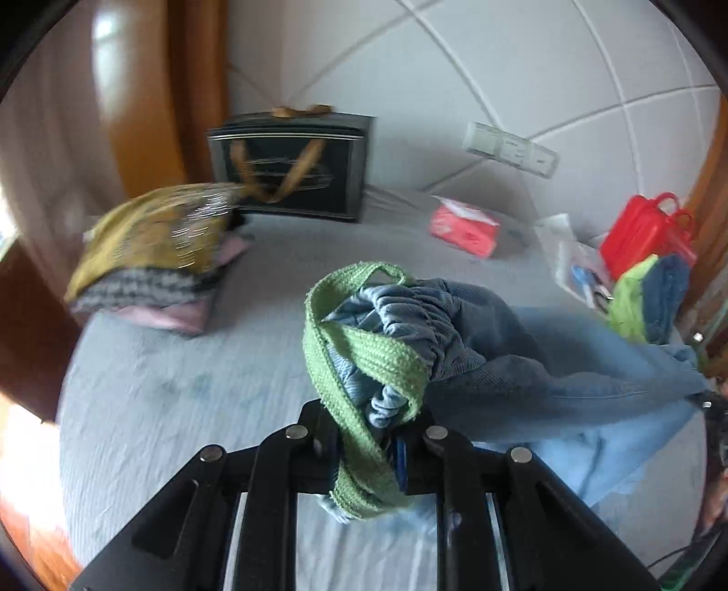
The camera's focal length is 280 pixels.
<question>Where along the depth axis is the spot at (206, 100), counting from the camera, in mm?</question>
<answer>Approximately 454 millimetres</answer>
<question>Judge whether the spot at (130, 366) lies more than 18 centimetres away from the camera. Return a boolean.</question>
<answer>True</answer>
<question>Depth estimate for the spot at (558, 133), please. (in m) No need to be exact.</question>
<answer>Approximately 0.49 metres</answer>
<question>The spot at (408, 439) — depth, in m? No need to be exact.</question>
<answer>Approximately 0.08 metres</answer>
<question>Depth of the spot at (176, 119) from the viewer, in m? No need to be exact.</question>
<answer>Approximately 0.46 metres</answer>
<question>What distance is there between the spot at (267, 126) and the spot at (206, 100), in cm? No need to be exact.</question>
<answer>Approximately 33 centimetres</answer>
